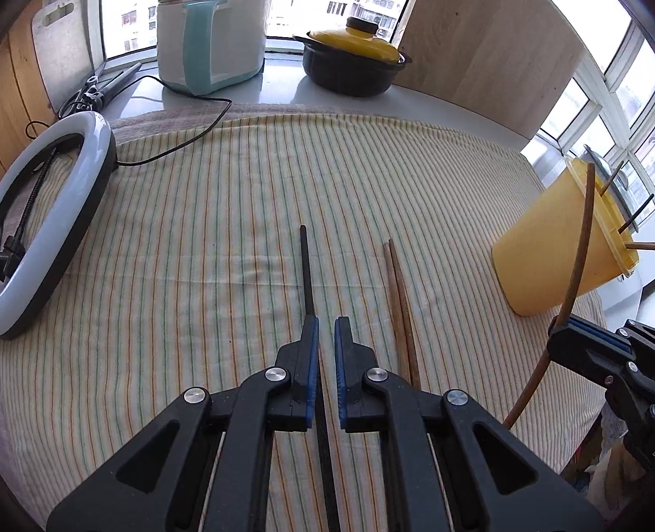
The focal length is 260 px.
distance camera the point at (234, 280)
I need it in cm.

16.9 centimetres

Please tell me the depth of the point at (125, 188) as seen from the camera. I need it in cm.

17.5 centimetres

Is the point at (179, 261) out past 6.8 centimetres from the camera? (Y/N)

Y

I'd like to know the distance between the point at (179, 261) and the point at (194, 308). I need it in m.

0.038 metres

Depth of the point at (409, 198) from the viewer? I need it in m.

0.246 metres

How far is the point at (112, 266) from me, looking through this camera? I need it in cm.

14.6 centimetres

